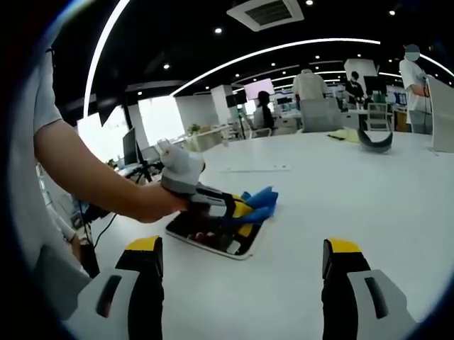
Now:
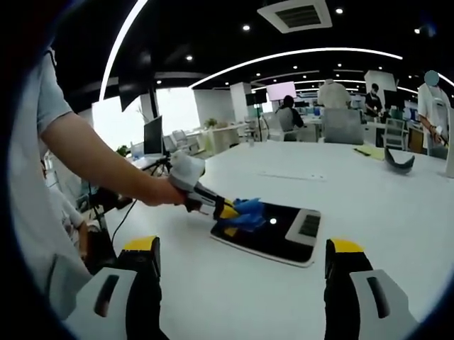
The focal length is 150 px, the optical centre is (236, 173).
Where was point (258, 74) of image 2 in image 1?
[237, 75]
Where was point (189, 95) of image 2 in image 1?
[171, 103]
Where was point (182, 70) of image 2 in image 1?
[161, 79]
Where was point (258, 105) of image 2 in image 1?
[241, 106]
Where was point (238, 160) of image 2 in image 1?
[210, 161]
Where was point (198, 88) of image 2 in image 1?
[180, 96]
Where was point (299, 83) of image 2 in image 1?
[280, 80]
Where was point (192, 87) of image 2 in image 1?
[173, 95]
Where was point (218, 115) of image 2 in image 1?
[201, 120]
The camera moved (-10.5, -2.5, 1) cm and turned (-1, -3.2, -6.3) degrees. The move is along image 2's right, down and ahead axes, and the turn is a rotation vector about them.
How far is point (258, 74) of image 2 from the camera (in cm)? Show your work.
Match in image 1: (237, 75)
Lens distortion: too large to triangulate
Depth: about 485.1 cm
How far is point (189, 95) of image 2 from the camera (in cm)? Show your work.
Match in image 1: (171, 103)
Lens distortion: too large to triangulate
Depth: about 494.9 cm
